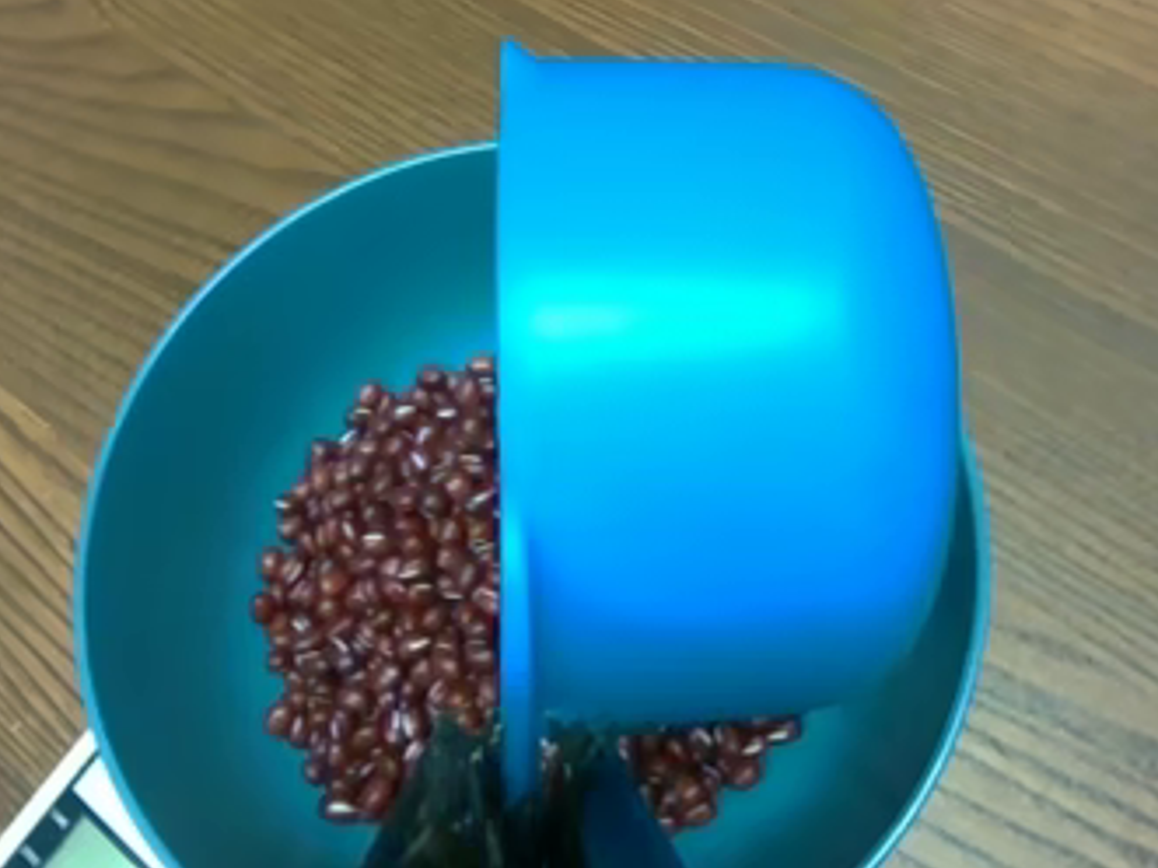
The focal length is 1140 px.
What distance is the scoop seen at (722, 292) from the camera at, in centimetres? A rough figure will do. 11 centimetres.
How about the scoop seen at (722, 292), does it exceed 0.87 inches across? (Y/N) Y.
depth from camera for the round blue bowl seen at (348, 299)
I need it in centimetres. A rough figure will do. 26 centimetres, roughly.
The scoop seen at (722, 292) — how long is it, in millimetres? Looks like 71 millimetres.
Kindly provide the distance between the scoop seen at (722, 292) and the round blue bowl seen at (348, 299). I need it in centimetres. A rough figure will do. 17 centimetres
